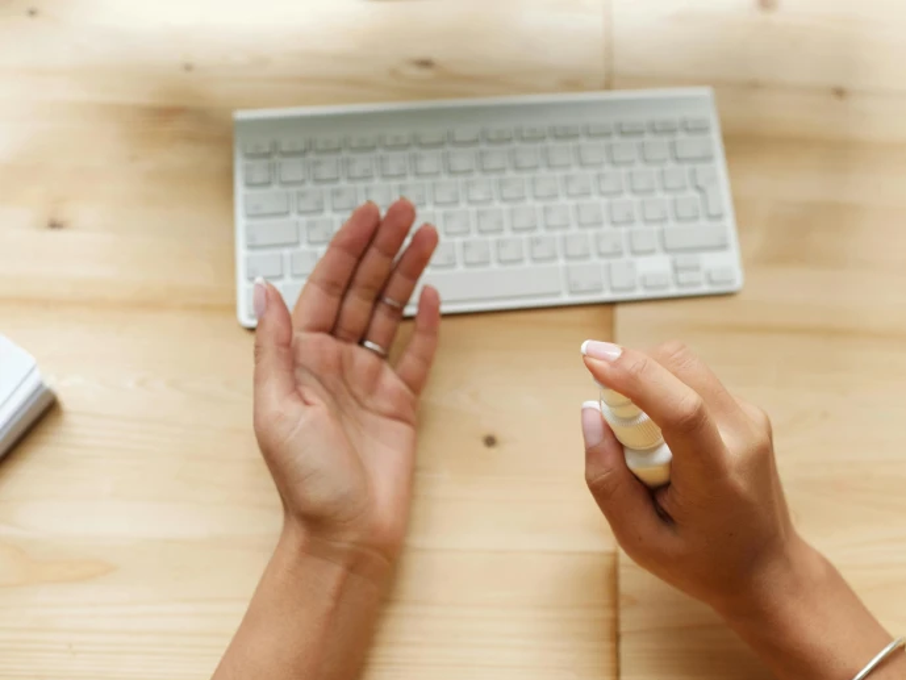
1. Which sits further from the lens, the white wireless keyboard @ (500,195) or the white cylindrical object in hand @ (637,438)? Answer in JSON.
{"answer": "white wireless keyboard"}
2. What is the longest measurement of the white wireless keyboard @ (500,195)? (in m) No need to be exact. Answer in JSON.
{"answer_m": 0.27}
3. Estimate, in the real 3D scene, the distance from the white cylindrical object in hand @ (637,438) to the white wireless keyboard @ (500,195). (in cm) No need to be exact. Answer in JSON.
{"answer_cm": 18}
